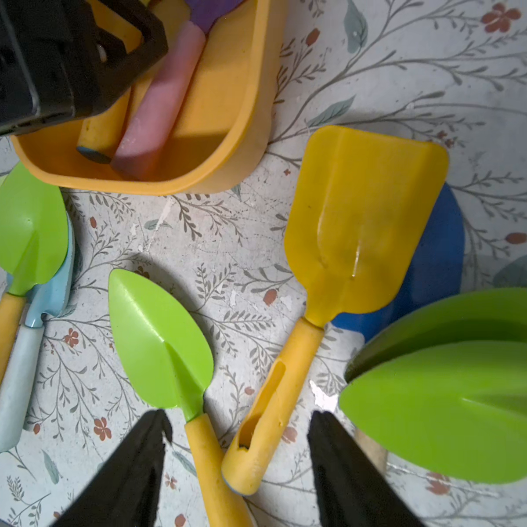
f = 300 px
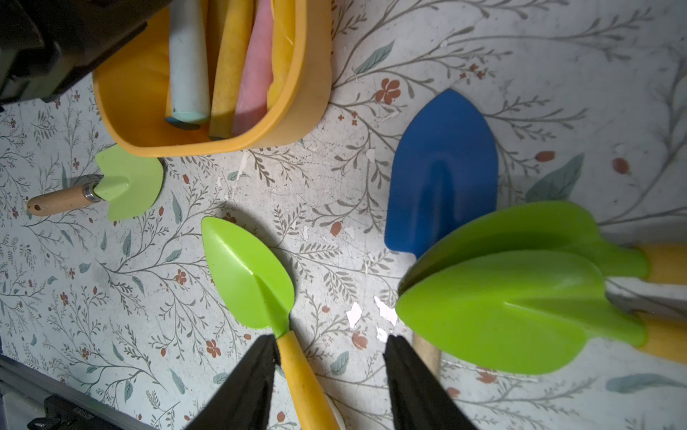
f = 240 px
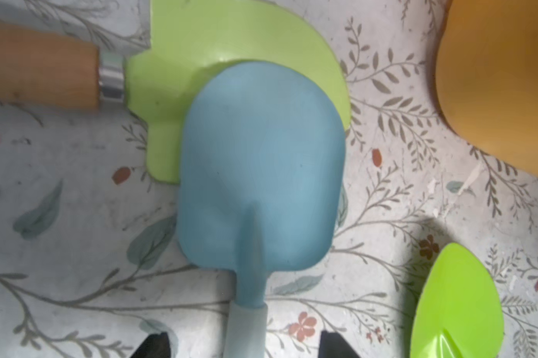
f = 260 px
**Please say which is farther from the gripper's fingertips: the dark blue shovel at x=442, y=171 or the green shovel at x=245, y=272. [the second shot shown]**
the green shovel

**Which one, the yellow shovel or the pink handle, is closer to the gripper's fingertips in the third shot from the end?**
the yellow shovel

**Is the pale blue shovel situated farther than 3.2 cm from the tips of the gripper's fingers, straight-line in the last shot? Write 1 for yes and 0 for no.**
1

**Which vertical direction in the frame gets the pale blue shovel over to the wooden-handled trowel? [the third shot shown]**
up

